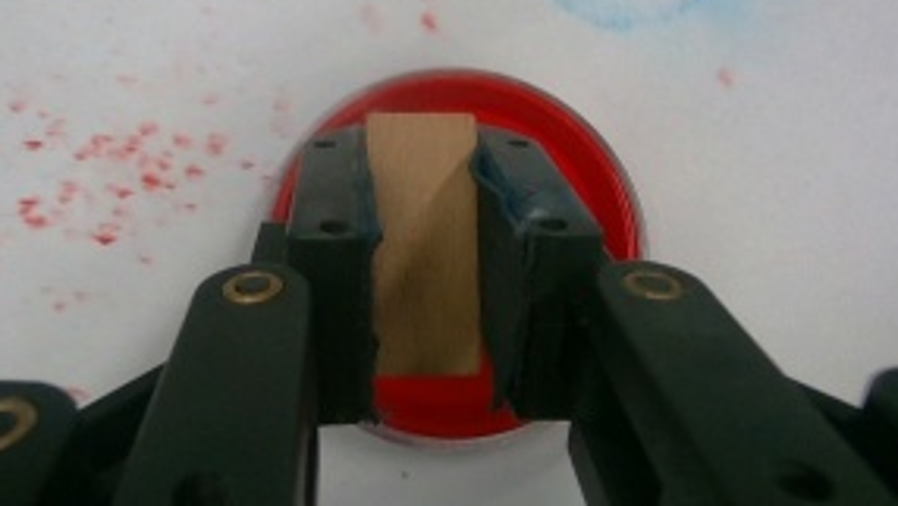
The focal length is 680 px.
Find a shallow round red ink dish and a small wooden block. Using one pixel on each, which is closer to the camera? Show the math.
Shallow round red ink dish: pixel (428, 407), depth ≈ 13.5 cm
Small wooden block: pixel (419, 143), depth ≈ 10.1 cm
Compare the depths: 10.1 < 13.5
Closer: small wooden block
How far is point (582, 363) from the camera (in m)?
0.083
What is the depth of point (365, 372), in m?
0.085
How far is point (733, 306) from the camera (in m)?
0.150
